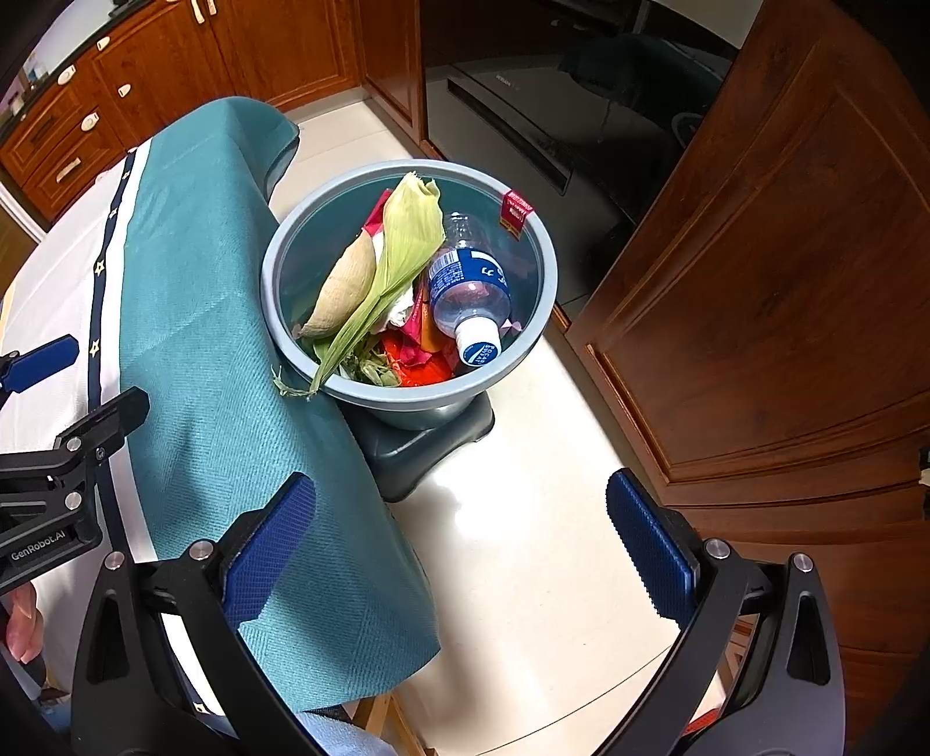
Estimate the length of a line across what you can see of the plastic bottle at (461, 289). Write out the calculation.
True size ≈ 5.7 cm
Edges: (429, 295), (506, 282)
Apparent size = √((506 - 429)² + (295 - 282)²) = 78 px
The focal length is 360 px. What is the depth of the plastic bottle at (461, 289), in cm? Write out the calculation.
Distance from the camera = focal length · true size / apparent size = 360 · 5.7 / 78 = 26.3 cm
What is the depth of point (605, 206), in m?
0.373
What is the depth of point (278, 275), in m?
0.247
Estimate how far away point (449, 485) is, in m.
0.615
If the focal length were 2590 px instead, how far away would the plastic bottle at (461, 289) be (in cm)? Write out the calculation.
Distance from the camera = focal length · true size / apparent size = 2590 · 5.7 / 78 = 189.3 cm
